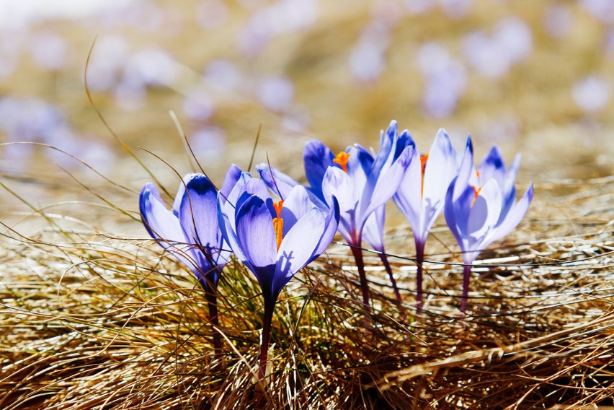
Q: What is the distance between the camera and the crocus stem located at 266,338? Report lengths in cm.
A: It's about 32.7cm away.
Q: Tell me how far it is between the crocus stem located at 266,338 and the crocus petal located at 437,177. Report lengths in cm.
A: Straight line: 10.9cm.
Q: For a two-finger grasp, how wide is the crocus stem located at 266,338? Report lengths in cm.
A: 0.3cm
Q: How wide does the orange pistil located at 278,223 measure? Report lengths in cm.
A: It's about 0.4cm across.
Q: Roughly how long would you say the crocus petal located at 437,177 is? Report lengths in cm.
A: I'd guess 4.7cm.
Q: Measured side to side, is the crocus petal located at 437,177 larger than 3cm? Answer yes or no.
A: No
